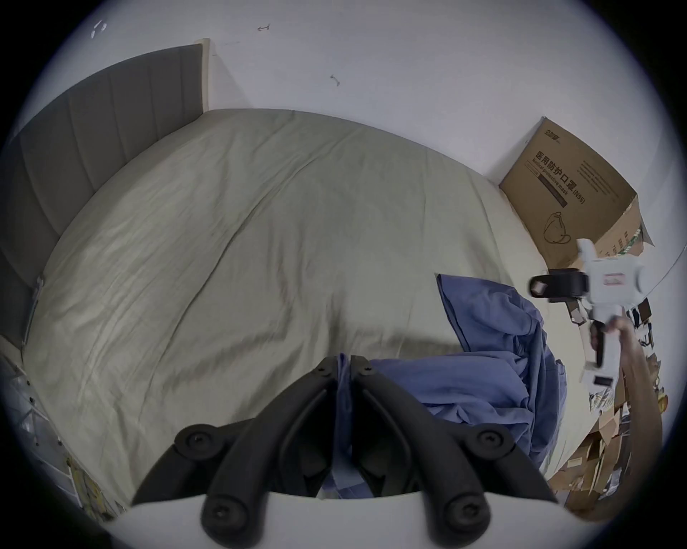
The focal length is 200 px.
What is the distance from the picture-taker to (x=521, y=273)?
1.291ft

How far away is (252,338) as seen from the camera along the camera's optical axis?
0.192m

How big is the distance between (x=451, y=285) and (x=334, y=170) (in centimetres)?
32.5

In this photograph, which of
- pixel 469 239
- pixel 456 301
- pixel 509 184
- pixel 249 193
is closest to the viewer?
pixel 456 301

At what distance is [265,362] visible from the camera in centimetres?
18.3

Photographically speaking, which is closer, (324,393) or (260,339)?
(324,393)

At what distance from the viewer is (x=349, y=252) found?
0.284 meters

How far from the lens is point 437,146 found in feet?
2.393

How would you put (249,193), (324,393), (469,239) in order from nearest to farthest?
(324,393), (249,193), (469,239)

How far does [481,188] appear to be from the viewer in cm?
63.6

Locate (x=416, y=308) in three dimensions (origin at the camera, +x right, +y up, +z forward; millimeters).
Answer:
(97, -45, 260)

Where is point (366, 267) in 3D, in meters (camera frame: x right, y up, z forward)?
(0.031, 0.011, 0.277)

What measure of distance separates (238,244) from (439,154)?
88.2 cm

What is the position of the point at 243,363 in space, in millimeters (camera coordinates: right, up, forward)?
(-100, -88, 176)

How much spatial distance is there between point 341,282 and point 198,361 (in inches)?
7.49

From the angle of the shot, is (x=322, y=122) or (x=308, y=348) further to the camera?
(x=322, y=122)

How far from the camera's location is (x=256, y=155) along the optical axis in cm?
37.8

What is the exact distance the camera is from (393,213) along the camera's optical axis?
0.362 metres

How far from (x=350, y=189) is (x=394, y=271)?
0.190m

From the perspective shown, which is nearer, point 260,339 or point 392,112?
point 260,339

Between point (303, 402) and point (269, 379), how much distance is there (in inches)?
5.25

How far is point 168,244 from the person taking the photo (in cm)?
21.8

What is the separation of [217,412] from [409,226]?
38.9cm
